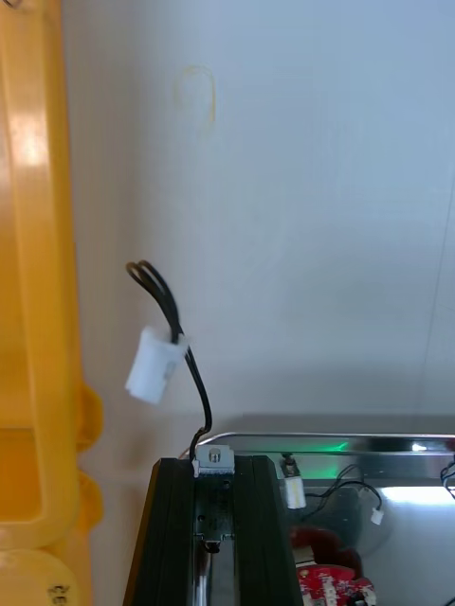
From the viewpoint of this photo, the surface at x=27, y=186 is 13.4 centimetres away.
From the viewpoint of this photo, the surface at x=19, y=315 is 20.9 centimetres away.
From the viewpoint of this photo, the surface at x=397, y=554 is 25.8 centimetres away.
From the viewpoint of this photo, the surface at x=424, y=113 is 19.8 centimetres away.
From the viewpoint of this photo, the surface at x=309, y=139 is 19.9 centimetres away.
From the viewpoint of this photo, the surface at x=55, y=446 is 15.5 centimetres away.
